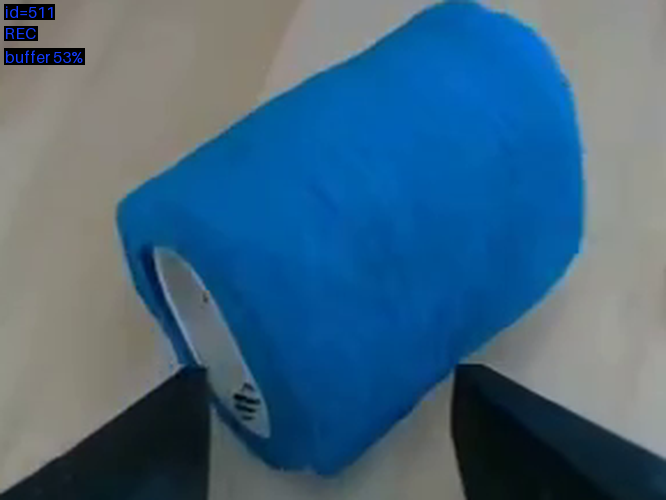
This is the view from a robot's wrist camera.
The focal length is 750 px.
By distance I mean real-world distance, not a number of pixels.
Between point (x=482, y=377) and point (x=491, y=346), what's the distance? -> about 2.6 cm
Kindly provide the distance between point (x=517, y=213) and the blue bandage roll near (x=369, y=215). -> about 2.3 cm
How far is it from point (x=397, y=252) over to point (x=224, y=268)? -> about 2.2 cm
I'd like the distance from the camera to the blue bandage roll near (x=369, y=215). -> about 9.4 cm
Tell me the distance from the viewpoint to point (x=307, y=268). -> about 9.0 cm
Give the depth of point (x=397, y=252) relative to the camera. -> about 9.5 cm
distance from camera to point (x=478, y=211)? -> about 10.1 cm
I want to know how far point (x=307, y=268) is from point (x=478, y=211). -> about 2.6 cm
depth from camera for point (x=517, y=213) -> about 10.5 cm
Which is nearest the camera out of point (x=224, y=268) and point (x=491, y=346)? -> point (x=224, y=268)
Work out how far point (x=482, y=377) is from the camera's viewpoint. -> about 10.3 cm
